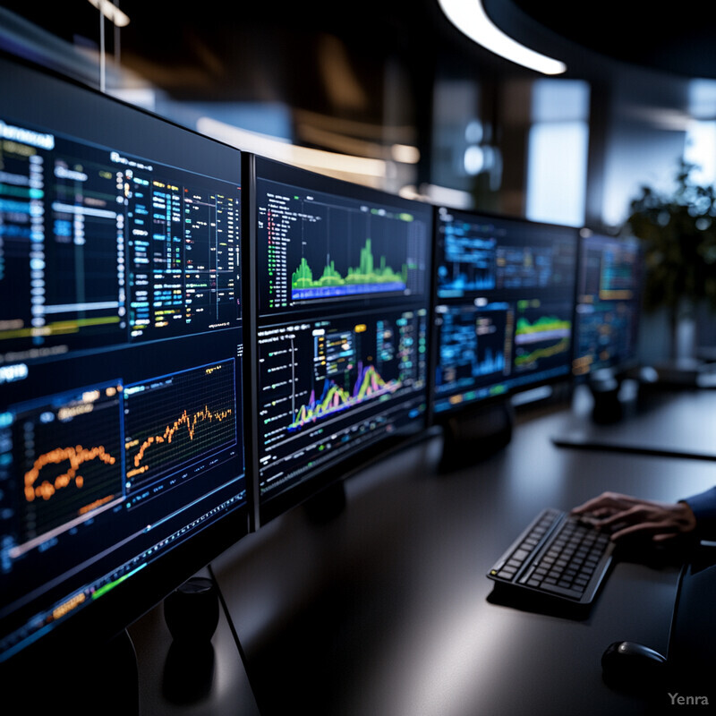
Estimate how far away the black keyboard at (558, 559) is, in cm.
103.0
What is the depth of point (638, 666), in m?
0.752
